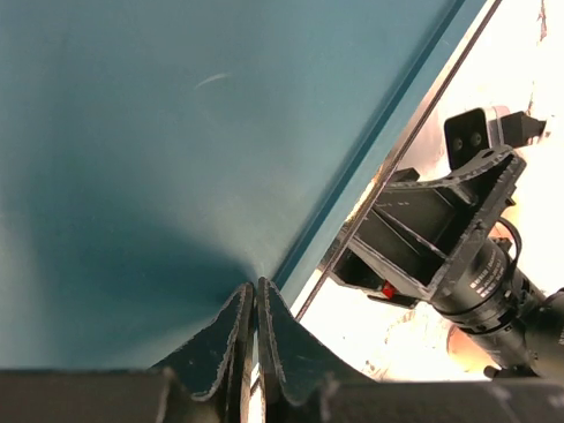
**I want the depth gap: how far behind the point at (326, 363) is the point at (399, 257)?**
I'd say 16.2 cm.

**For this photo, is the point at (397, 299) or the point at (90, 346) closer to the camera?**
The point at (90, 346) is in front.

**In this picture, how far from the camera is the point at (134, 349)?**
Looks like 13.9 cm.

**How far from the camera would you say the point at (81, 60) is?**
It's about 11.8 cm away.

**What's the camera depth reading for the point at (220, 59)?**
Estimated at 13.3 cm.

**If I drew a straight line from the point at (397, 299) to the point at (326, 363), how long would it be?**
approx 20.9 cm

